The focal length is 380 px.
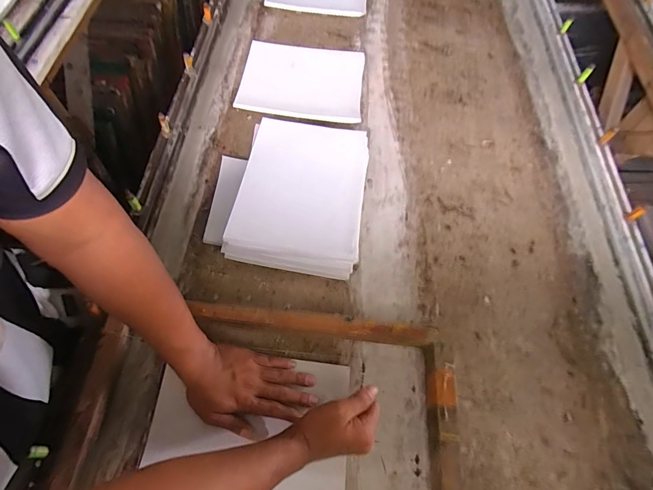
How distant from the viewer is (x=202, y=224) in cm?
67.2

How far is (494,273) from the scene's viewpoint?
688 mm

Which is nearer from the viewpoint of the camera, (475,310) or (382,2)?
(475,310)

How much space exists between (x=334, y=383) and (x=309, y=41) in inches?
31.02

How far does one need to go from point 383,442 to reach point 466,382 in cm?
16.0

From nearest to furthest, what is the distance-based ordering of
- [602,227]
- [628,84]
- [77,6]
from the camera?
[602,227]
[77,6]
[628,84]

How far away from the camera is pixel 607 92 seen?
50.78 inches

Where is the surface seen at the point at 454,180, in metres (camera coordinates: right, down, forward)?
(0.258, -0.130, 0.787)

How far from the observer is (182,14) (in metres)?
1.647

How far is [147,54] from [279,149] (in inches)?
42.16

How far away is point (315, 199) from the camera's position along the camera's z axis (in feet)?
2.138

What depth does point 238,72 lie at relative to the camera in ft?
2.847

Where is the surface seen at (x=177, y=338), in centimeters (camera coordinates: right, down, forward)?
(-18.4, 11.5, 44.9)

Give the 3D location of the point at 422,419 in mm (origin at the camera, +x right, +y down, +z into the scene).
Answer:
(140, 257, 557)

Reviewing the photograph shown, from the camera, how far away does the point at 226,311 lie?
55.4 centimetres

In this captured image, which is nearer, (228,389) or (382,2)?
(228,389)

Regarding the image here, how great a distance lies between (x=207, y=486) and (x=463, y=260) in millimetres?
537

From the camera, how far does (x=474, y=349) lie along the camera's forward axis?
61.3 cm

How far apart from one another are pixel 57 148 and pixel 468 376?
0.597 m

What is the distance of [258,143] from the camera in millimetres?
690

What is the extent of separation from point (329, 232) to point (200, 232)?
0.234 m

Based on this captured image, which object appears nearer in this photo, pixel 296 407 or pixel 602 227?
pixel 296 407

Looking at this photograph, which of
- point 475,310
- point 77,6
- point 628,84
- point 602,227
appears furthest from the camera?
point 628,84
